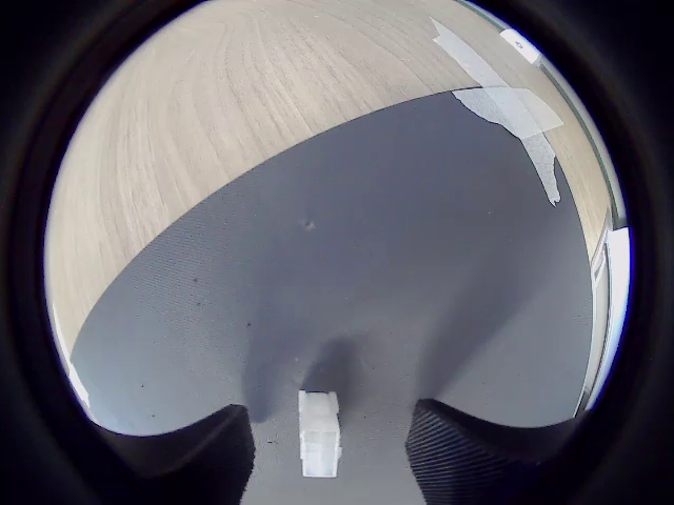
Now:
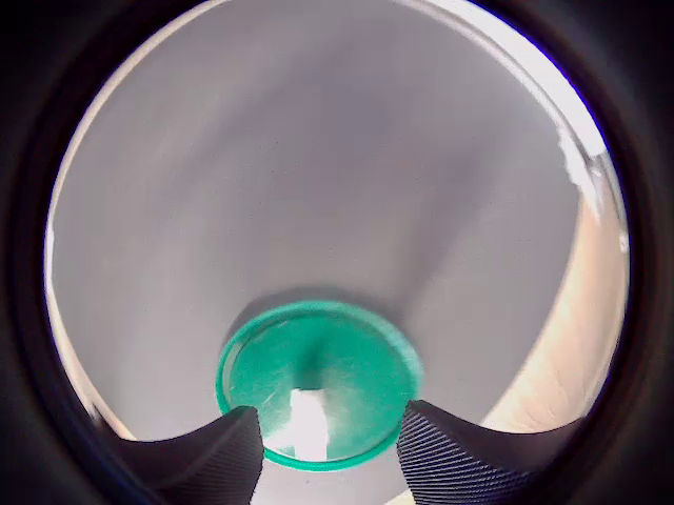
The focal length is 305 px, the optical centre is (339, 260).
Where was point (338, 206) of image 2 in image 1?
out of view
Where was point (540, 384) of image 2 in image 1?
out of view
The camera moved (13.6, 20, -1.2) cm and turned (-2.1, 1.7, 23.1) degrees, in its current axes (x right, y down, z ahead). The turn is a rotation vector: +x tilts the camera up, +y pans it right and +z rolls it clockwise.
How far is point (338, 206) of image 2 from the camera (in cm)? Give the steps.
In image 1: out of view, so can't triangulate
Depth by eye ≈ 10.9 cm
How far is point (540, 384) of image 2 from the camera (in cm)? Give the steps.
In image 1: out of view, so can't triangulate
Depth by eye ≈ 12.5 cm
